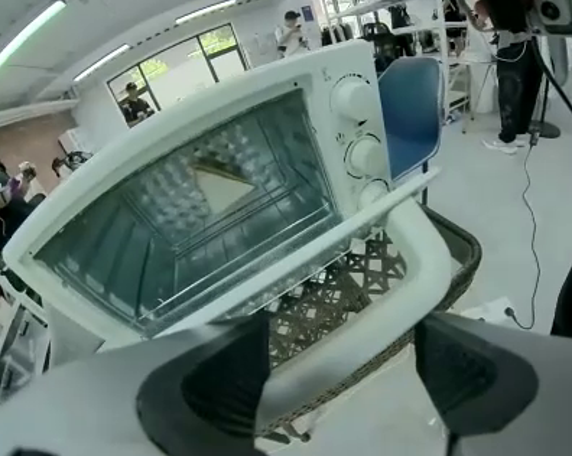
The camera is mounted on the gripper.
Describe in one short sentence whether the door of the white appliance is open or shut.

The door is open.

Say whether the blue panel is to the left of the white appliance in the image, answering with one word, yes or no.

No

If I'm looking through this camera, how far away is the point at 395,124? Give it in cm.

97.5

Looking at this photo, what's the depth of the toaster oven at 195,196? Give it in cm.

43.3

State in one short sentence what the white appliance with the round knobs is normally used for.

It is used for toasting, baking or heating food.

